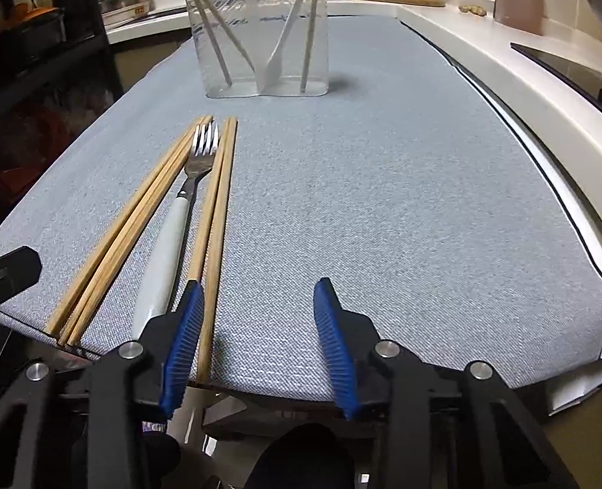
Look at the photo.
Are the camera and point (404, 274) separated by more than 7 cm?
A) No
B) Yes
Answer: B
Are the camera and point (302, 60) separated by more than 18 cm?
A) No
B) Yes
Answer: B
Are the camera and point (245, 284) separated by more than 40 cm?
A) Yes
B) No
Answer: B
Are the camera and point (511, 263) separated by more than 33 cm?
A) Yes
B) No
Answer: B
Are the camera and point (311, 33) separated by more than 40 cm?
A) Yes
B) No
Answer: B
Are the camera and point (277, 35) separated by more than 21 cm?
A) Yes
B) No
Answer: A
